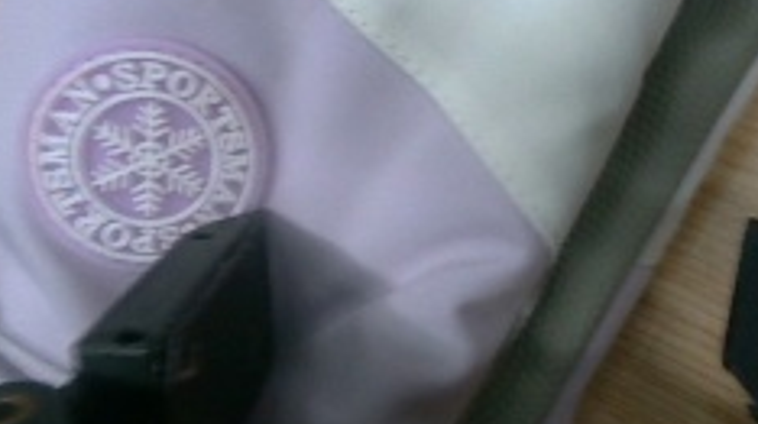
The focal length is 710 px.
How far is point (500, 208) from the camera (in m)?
0.09
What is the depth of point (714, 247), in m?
0.12
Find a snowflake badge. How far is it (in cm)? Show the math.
Position in the image: (147, 156)
Opposite edges: (43, 200), (243, 93)
Size in the image = √((243 - 43)² + (200 - 93)²) = 227 px
True size ≈ 3.1 cm
Distance from the camera = focal length × true size / size in the image = 710 × 3.1 / 227 = 9.7 cm
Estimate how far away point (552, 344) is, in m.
0.12
